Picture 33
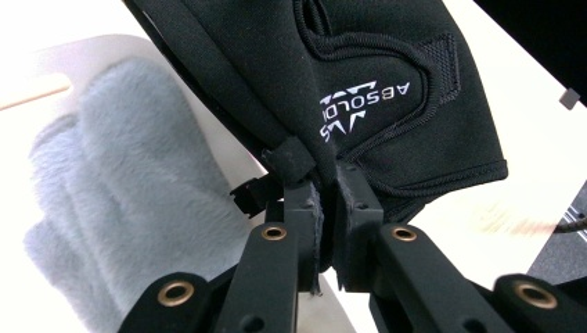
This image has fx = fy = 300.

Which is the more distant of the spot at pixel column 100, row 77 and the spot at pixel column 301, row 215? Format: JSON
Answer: {"result": "spot at pixel column 100, row 77"}
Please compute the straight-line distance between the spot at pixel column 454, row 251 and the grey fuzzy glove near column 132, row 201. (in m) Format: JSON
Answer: {"result_m": 0.298}
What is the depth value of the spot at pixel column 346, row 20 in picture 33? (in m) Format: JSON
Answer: {"result_m": 0.098}
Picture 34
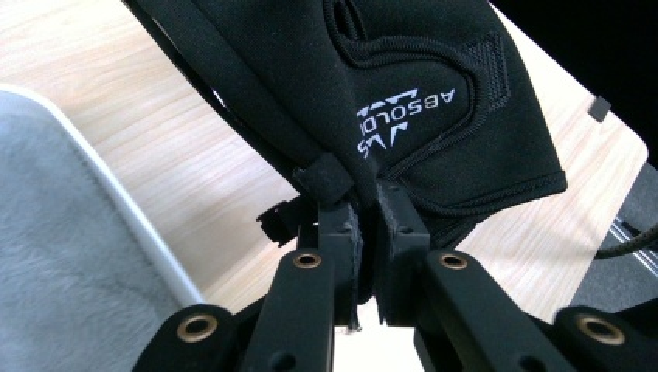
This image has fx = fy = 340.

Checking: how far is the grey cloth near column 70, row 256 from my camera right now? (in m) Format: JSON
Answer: {"result_m": 0.168}
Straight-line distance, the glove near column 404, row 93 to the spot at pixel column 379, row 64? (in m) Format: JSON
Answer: {"result_m": 0.012}
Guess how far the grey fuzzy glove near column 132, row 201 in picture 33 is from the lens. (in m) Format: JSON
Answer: {"result_m": 0.186}
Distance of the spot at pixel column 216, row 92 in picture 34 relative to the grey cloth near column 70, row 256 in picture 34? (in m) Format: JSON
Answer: {"result_m": 0.149}
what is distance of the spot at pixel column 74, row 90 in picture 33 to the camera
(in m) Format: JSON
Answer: {"result_m": 0.214}
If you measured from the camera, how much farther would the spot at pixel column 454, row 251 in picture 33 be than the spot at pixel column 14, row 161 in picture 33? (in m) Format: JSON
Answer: {"result_m": 0.077}
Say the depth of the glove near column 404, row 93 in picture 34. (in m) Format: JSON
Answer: {"result_m": 0.102}
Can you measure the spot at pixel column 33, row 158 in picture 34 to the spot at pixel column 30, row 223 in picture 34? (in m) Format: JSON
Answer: {"result_m": 0.033}
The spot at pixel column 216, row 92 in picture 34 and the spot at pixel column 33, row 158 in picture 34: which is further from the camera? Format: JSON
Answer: {"result": "spot at pixel column 33, row 158 in picture 34"}
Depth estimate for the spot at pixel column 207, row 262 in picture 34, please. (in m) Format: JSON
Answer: {"result_m": 0.245}
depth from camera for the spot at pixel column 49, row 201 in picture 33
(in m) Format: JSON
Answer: {"result_m": 0.217}
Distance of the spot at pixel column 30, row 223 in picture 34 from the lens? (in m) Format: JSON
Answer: {"result_m": 0.168}
